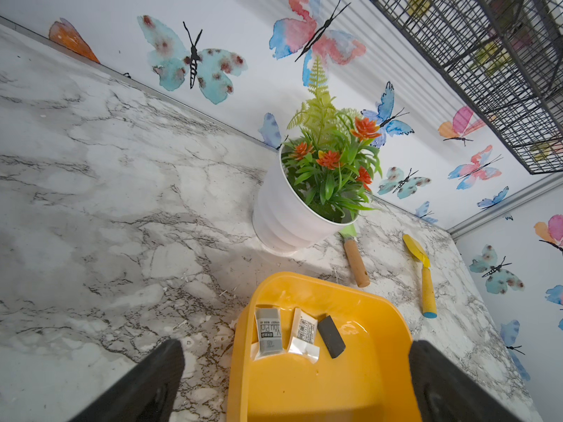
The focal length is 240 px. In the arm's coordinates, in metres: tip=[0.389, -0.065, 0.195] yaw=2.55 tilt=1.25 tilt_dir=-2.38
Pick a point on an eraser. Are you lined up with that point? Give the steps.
Eraser: pixel (327, 328)
Spot straight below the gripper: (181, 397)
Error right in the picture ~ 0.165 m
Error up in the picture ~ 0.079 m
Picture right, in the arm's axes = (cos(yaw), sin(yaw)) = (cos(2.55), sin(2.55)) = (-0.830, 0.558)
Picture up, in the arm's axes = (-sin(yaw), cos(yaw)) = (-0.558, -0.830)
Move = error right * picture right + error up * picture up = 0.165 * (-0.830, 0.558) + 0.079 * (-0.558, -0.830) = (-0.181, 0.027) m
New position = tip + move = (0.389, -0.065) + (-0.181, 0.027) = (0.208, -0.038) m
Distance to move = sqrt((-0.181)**2 + 0.027**2) = 0.183 m
Lined up (within 0.02 m)? 0.183 >= 0.02, so no
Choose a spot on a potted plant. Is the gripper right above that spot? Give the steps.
Potted plant: pixel (313, 197)
Spot straight below the gripper: (181, 397)
Error right in the picture ~ 0.067 m
Error up in the picture ~ 0.173 m
Picture right, in the arm's axes = (cos(yaw), sin(yaw)) = (cos(2.55), sin(2.55)) = (-0.830, 0.558)
Picture up, in the arm's axes = (-sin(yaw), cos(yaw)) = (-0.558, -0.830)
Move = error right * picture right + error up * picture up = 0.067 * (-0.830, 0.558) + 0.173 * (-0.558, -0.830) = (-0.152, -0.106) m
New position = tip + move = (0.389, -0.065) + (-0.152, -0.106) = (0.237, -0.171) m
Distance to move = sqrt((-0.152)**2 + (-0.106)**2) = 0.185 m
Lined up (within 0.02 m)? 0.185 >= 0.02, so no
